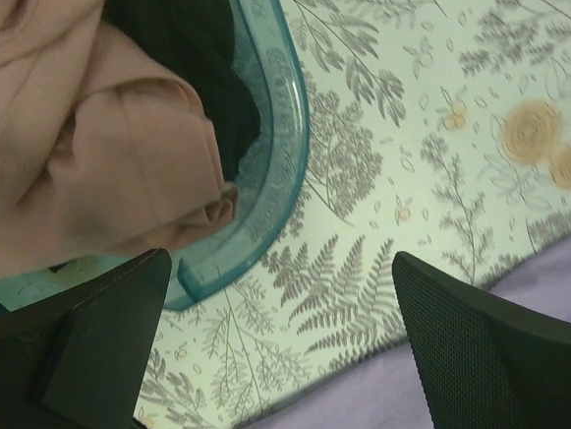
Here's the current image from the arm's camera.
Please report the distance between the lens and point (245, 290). 25.7 centimeters
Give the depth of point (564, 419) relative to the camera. 6.2 centimeters
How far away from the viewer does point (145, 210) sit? 15.3 centimeters
